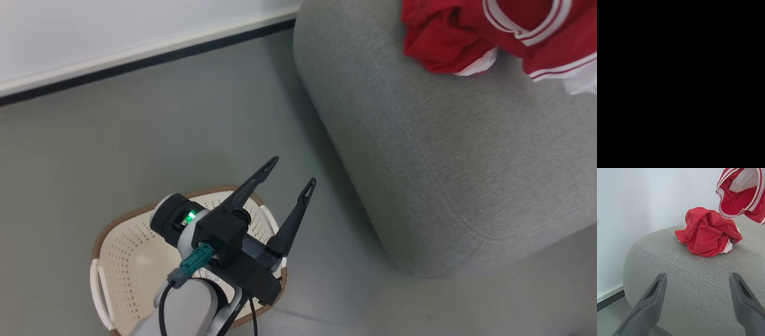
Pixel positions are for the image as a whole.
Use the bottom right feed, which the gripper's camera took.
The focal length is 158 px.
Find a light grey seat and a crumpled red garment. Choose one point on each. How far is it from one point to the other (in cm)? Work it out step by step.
Light grey seat: at (716, 288), depth ~ 37.8 cm
Crumpled red garment: at (708, 231), depth ~ 40.4 cm
Difference across the image ~ 14.4 cm
Depth difference = 40.4 - 37.8 = 2.6 cm
Straight-line distance = sqrt(difference across the image**2 + depth difference**2) = sqrt(14.4**2 + 2.6**2) = 14.6 cm
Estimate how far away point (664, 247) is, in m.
0.46
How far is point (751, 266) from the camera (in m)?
0.42
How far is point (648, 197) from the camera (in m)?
0.62
